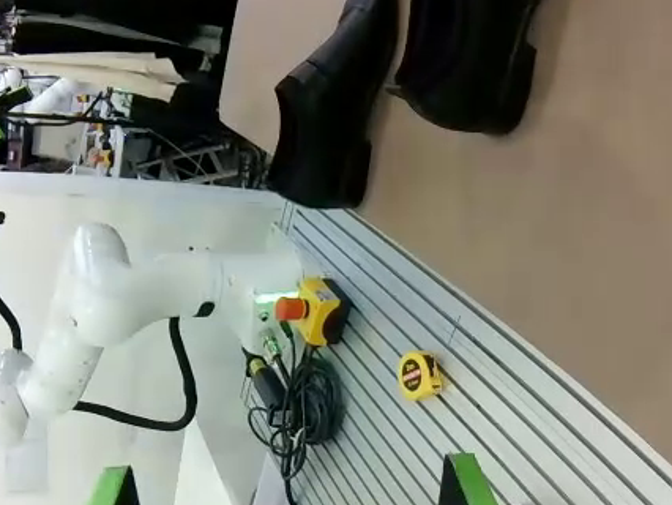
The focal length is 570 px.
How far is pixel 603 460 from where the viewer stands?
46.9 centimetres

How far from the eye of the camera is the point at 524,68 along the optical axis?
0.394m

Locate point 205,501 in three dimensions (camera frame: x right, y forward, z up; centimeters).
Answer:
(-28.0, 115.1, -54.4)

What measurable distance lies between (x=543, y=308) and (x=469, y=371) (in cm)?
26.8

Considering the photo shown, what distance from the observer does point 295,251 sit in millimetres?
1019

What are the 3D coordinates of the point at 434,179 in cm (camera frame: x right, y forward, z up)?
(8.8, 50.4, 6.6)

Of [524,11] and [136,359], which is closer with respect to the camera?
[524,11]

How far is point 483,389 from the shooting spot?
0.618 metres

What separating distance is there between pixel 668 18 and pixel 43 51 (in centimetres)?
179.5

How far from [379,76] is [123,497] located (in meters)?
0.516

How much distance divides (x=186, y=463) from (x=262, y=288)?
1.958ft

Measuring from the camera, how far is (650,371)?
0.309m

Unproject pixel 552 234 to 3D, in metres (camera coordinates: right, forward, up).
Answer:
(0.154, 0.387, 0.015)

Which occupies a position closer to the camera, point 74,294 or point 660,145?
point 660,145

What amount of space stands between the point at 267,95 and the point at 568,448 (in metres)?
0.625

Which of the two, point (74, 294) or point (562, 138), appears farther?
point (74, 294)

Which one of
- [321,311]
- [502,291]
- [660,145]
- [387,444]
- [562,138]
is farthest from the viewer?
[321,311]

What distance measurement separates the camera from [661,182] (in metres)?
0.310

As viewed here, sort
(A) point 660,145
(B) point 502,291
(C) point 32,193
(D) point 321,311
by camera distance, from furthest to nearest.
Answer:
(C) point 32,193, (D) point 321,311, (B) point 502,291, (A) point 660,145

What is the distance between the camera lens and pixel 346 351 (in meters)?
0.877

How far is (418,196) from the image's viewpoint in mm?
522

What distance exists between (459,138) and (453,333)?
10.95 inches

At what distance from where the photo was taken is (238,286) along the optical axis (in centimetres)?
92.6
